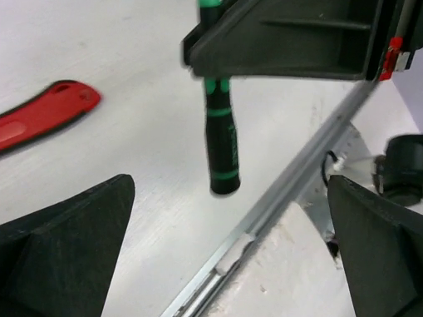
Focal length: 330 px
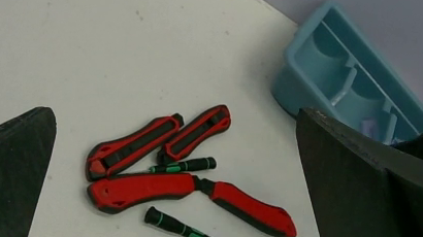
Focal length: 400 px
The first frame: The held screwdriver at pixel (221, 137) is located 21 mm from the end effector's fingertips.
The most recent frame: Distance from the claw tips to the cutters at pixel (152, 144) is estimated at 357 mm.
